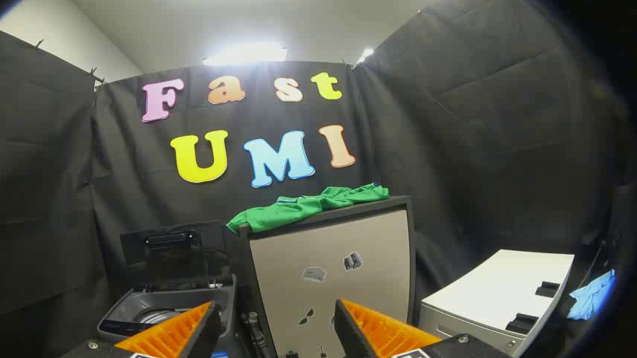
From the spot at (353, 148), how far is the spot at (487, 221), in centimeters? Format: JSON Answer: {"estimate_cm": 90}
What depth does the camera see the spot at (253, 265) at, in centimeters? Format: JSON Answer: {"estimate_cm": 45}
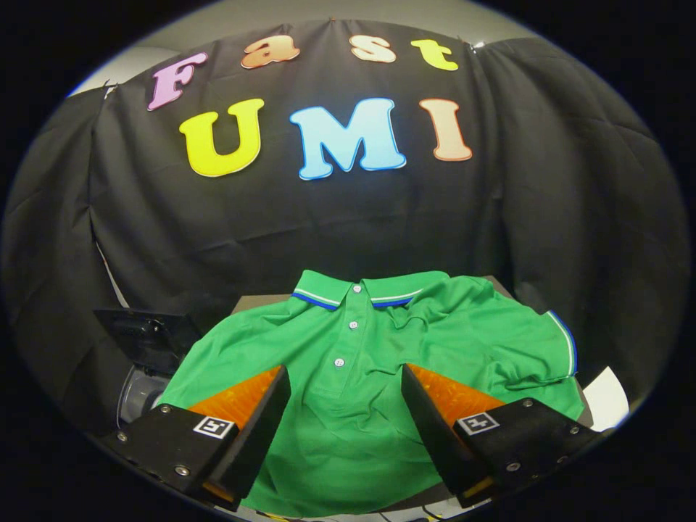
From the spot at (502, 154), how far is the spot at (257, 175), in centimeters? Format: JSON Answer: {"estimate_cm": 91}
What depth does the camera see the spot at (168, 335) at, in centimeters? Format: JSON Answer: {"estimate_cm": 32}
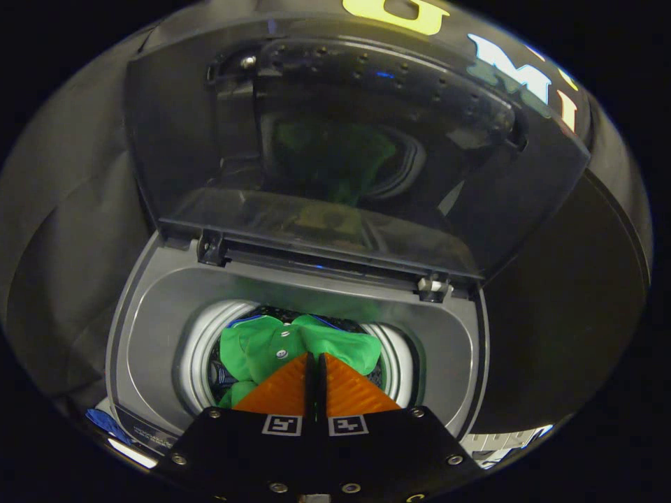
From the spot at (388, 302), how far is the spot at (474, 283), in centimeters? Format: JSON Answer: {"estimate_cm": 9}
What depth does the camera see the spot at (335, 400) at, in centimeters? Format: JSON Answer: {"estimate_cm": 8}
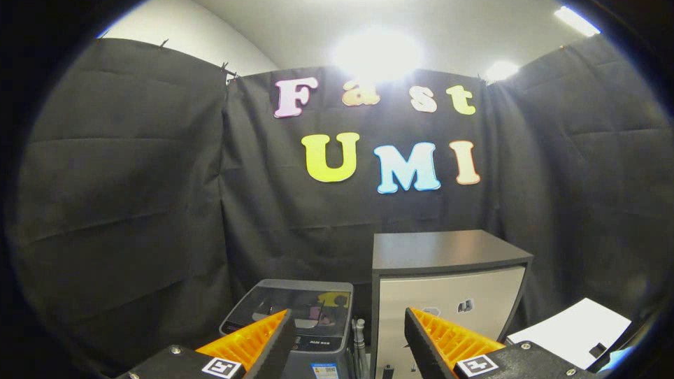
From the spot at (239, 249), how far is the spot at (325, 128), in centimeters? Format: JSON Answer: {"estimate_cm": 92}
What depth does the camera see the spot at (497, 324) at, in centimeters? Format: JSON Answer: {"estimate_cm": 39}
